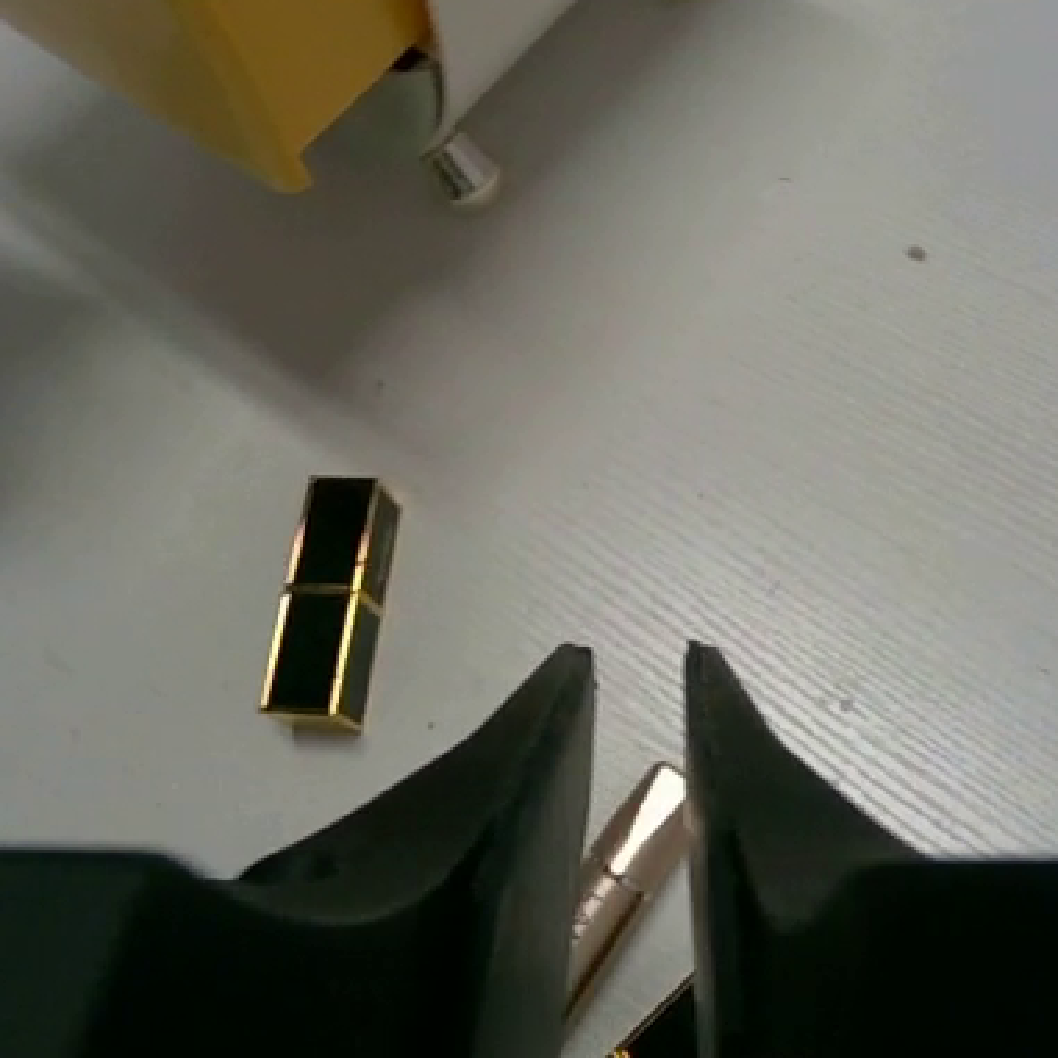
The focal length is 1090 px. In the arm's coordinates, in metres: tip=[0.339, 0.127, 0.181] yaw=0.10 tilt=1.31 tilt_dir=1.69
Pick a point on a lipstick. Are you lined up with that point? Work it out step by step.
Lipstick: pixel (642, 842)
Spot straight below the gripper: (713, 859)
Error right in the picture ≈ -0.018 m
Error up in the picture ≈ 0.002 m
Picture right, in the arm's axes = (cos(yaw), sin(yaw)) = (cos(0.10), sin(0.10)) = (0.995, 0.100)
Picture up, in the arm's axes = (-sin(yaw), cos(yaw)) = (-0.100, 0.995)
Move = error right × picture right + error up × picture up = -0.018 × (0.995, 0.100) + 0.002 × (-0.100, 0.995) = (-0.018, 0.000) m
New position = tip + move = (0.339, 0.127) + (-0.018, 0.000) = (0.321, 0.127) m
Distance to move = √((-0.018)² + 0.000²) = 0.018 m
Lined up (within 0.02 m)? 0.018 < 0.02, so yes
